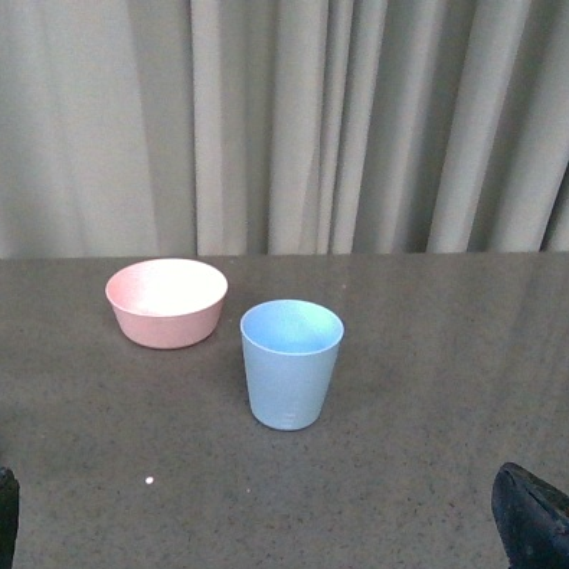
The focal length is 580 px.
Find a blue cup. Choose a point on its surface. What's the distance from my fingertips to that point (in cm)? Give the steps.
Where the fingertips would meet: at (251, 481), depth ≈ 10.0 cm
Blue cup: at (290, 337), depth ≈ 47.3 cm
Ahead = object depth - fingertip depth = 47.3 - 10.0 = 37.3 cm
Right of the fingertips ≈ 6.1 cm
Down from the fingertips ≈ -3.5 cm
Total distance = √(ahead² + right² + down²) = √(37.3² + 6.1² + (-3.5)²) = 38.0 cm
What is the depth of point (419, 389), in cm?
50.1
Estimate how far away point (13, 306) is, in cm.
63.8
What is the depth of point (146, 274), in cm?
62.2
